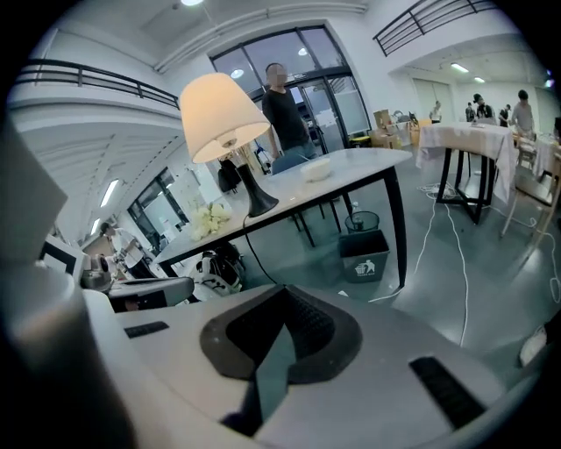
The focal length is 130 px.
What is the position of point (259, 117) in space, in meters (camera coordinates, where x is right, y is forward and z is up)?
(-0.050, 0.238, 0.214)

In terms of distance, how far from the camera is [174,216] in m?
3.795

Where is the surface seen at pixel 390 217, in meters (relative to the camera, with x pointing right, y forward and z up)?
(1.019, 1.067, 0.012)

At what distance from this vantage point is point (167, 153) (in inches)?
107.41

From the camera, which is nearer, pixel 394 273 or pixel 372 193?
pixel 394 273

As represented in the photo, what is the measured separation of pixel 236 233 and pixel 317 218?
52.06 inches

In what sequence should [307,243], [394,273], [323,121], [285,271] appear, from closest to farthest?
[394,273] → [285,271] → [307,243] → [323,121]

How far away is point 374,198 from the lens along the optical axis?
1437 mm

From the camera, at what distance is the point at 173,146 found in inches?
104.78

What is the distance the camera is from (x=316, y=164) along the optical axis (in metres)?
0.384

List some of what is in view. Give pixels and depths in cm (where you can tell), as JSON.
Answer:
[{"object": "small bin", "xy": [365, 260], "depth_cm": 60.4}, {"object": "person", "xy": [286, 110]}]

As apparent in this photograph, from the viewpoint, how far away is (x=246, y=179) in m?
0.332

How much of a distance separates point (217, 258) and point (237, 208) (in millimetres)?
739

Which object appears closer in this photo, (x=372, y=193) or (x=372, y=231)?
(x=372, y=231)

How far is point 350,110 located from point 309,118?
4.092 ft

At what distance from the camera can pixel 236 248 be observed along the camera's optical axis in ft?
4.559

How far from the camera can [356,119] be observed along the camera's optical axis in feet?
9.754

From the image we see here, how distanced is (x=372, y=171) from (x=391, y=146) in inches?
141.76
